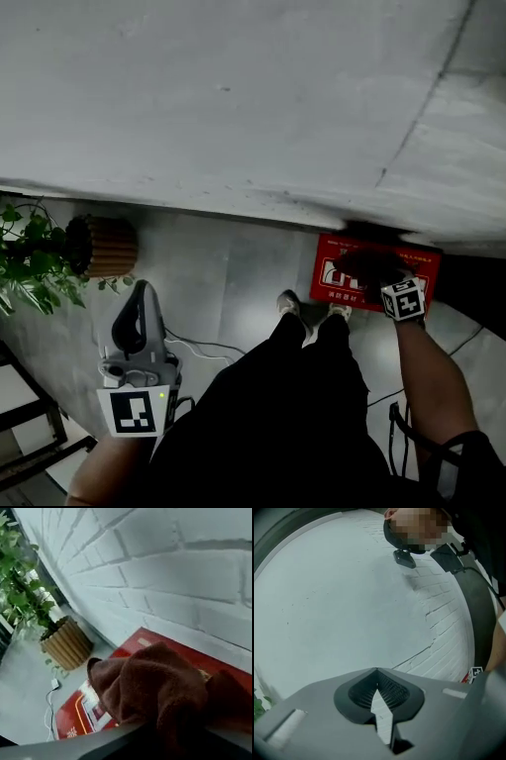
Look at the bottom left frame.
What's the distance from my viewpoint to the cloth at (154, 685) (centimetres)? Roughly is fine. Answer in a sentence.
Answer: In this image, the depth of the cloth at (154, 685) is roughly 10 centimetres.
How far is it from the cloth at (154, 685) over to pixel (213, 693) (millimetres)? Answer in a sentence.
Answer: From the cloth at (154, 685) to pixel (213, 693) it is 46 millimetres.
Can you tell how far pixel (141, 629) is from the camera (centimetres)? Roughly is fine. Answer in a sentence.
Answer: Measured from the camera, pixel (141, 629) is 22 centimetres away.
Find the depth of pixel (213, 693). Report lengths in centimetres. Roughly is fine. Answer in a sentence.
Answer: Along the camera's viewing axis, pixel (213, 693) is 9 centimetres out.
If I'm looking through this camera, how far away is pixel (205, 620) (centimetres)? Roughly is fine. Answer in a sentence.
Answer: In this image, the depth of pixel (205, 620) is roughly 18 centimetres.
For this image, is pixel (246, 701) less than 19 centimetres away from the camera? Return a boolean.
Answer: True
